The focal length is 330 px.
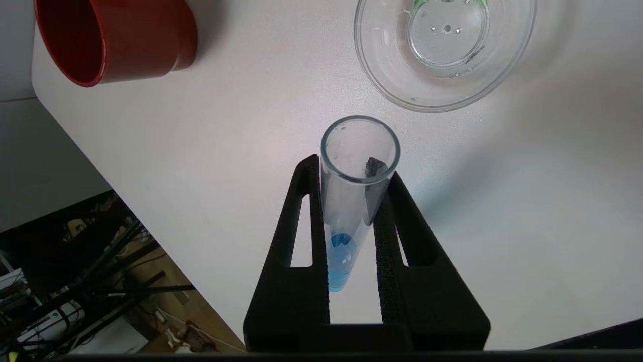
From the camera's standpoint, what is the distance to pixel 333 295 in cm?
32.5

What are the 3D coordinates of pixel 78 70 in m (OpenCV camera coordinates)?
(-0.194, -0.087, 0.260)

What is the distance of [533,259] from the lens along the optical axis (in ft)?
0.729

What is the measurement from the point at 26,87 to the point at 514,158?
0.622 m

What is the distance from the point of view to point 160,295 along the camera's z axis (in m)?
2.245

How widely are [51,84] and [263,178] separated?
36.4cm

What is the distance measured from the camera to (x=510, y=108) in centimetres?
19.9

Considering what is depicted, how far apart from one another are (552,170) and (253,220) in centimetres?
26.3

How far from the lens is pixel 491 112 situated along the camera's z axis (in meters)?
0.205

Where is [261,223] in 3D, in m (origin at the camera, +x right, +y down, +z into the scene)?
(-0.059, 0.048, 0.340)

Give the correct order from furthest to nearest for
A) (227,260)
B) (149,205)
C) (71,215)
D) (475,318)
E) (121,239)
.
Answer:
(71,215)
(121,239)
(149,205)
(227,260)
(475,318)

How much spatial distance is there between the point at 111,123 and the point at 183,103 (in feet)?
0.468

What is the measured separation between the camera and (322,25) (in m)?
0.239

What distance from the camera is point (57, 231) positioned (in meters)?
1.385

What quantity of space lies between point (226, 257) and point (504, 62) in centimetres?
33.9

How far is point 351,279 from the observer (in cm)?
30.7

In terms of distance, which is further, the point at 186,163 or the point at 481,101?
the point at 186,163

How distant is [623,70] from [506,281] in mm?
151

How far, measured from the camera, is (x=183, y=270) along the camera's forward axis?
0.447 meters

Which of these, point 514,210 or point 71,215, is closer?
point 514,210

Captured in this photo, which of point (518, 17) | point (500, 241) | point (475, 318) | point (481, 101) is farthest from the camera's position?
point (500, 241)

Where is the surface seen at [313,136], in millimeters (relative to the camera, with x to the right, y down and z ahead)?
(-4, -36, 274)

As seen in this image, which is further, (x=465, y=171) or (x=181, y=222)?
(x=181, y=222)
